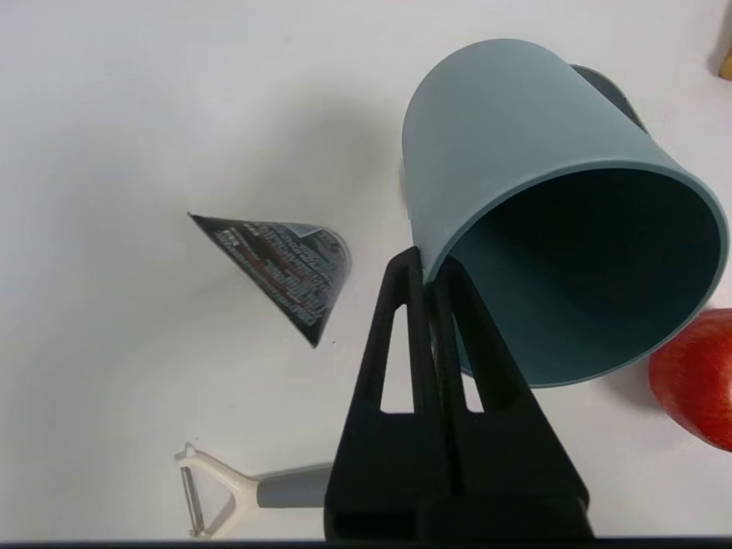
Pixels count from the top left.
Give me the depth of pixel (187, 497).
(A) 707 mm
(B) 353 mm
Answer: B
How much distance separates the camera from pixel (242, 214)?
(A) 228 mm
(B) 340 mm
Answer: B
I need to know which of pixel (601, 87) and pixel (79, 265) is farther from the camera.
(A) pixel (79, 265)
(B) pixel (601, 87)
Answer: A
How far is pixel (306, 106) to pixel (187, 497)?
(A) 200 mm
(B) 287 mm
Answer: B
